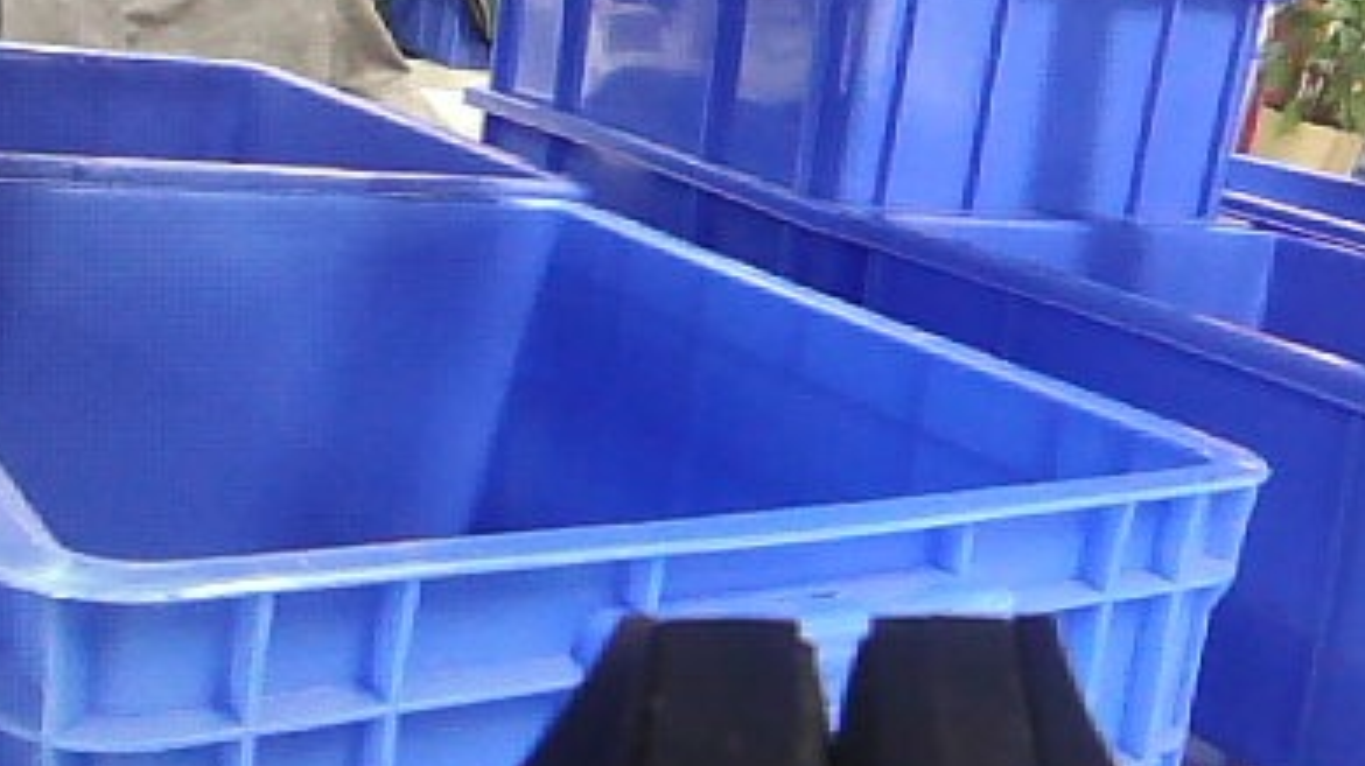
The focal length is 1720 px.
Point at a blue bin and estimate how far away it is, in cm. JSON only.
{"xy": [827, 50], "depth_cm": 92.6}
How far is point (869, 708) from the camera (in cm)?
10.2
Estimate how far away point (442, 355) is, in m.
0.719
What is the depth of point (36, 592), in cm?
27.8
